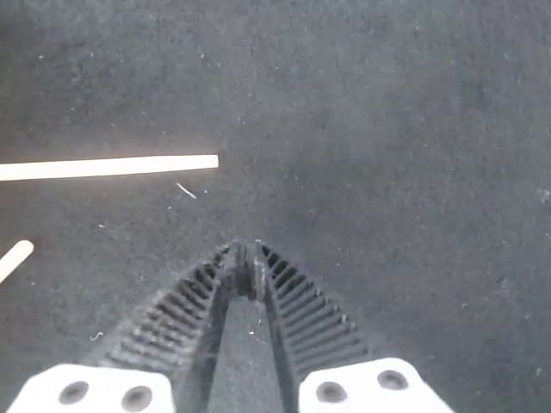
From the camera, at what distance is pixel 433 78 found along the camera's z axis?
0.146 metres

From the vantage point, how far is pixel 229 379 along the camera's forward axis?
0.491 ft

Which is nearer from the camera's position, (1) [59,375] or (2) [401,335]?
(1) [59,375]

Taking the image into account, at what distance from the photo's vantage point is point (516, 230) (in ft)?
0.484

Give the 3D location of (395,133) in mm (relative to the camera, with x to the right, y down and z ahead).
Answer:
(47, -25, 147)

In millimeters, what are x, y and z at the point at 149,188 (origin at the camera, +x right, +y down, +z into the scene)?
(-46, -5, 148)

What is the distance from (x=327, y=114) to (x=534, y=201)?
8.4cm

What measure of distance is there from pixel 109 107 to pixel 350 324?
116 millimetres

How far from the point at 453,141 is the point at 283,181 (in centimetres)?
6.5

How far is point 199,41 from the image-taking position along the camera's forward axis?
146 millimetres

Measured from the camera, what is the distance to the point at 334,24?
0.146m

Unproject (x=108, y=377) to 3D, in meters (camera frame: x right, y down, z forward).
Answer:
(-0.031, 0.033, 0.074)

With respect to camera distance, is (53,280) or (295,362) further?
(53,280)

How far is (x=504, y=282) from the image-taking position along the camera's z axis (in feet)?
0.486

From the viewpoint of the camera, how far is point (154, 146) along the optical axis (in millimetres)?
147

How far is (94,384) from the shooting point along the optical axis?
0.073 metres

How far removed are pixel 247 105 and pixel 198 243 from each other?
55 mm

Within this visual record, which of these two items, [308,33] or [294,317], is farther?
[308,33]

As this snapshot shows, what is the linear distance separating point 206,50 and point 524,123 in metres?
0.122

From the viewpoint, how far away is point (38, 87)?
0.147m

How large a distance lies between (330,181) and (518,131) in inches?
2.86
